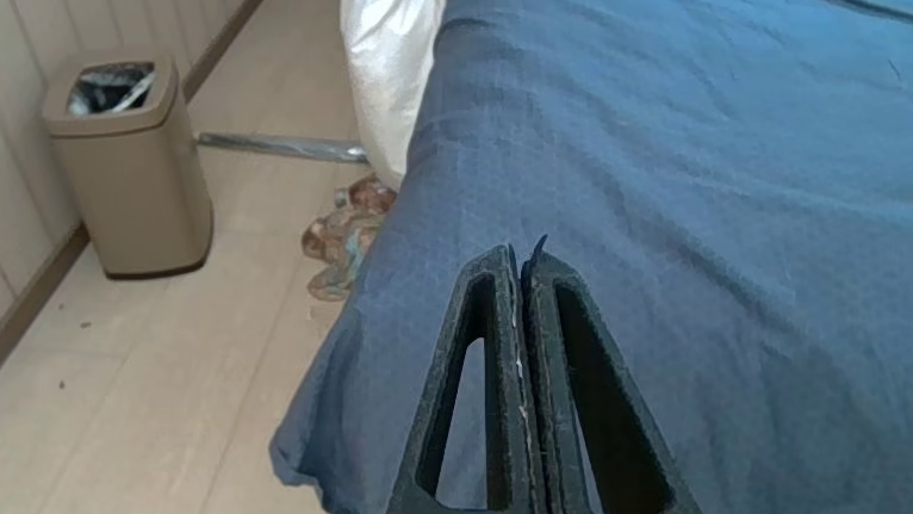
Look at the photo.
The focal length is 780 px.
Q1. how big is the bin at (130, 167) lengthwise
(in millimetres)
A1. About 376 millimetres, I think.

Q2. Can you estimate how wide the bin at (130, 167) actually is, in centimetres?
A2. Looks like 20.2 centimetres.

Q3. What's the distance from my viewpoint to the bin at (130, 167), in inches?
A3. The bin at (130, 167) sits about 46.5 inches away.

